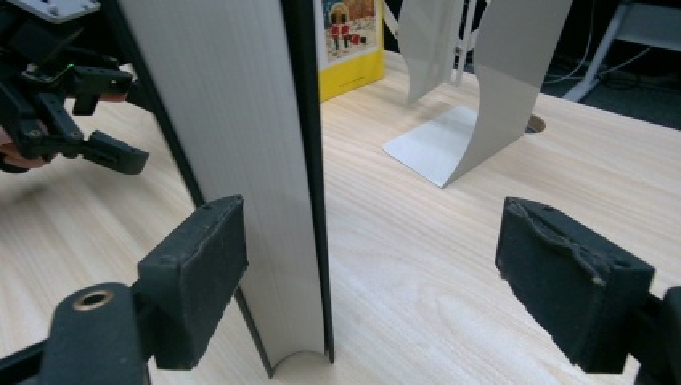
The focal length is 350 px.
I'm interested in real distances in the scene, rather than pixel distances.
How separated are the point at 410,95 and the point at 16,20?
1.075 ft

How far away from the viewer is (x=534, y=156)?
0.346 metres

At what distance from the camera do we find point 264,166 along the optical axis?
0.115 meters

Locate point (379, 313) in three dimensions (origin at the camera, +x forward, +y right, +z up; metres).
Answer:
(0.230, 0.026, -0.080)

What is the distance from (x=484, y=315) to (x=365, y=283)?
8.0 centimetres

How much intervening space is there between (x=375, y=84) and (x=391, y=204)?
0.765ft

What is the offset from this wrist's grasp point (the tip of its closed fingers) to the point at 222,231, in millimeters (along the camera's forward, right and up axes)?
(-34, -35, -2)

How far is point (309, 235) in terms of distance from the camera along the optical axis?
141mm

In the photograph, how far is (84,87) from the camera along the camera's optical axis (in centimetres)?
29.6

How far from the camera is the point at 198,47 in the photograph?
89mm

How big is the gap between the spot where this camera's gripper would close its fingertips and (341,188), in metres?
0.208

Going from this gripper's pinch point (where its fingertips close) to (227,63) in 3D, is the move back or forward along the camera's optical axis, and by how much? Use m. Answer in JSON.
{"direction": "back", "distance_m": 0.020}

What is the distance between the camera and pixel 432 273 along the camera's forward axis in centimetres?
25.1

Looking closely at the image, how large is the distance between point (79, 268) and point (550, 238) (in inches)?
12.28

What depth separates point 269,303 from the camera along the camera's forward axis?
6.47 inches

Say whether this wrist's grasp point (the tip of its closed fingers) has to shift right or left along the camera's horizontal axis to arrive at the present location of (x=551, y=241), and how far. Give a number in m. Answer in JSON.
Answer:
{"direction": "right", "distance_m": 0.036}

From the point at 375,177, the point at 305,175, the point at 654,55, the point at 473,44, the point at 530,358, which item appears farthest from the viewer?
the point at 654,55

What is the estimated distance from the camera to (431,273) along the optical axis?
0.825 feet

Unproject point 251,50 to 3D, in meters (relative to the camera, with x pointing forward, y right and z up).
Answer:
(0.091, -0.023, 0.037)

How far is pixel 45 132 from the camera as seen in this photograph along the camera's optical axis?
0.780ft

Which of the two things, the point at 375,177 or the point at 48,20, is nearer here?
the point at 48,20

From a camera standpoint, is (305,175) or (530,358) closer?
(305,175)

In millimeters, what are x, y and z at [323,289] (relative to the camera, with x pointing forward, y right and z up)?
(166, -8, -47)

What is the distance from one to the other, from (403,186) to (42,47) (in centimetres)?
29.2

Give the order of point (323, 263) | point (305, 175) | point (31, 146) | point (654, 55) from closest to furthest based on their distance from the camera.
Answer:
point (305, 175), point (323, 263), point (31, 146), point (654, 55)

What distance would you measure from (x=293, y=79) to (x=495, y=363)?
0.200 meters

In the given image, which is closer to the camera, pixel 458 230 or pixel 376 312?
pixel 376 312
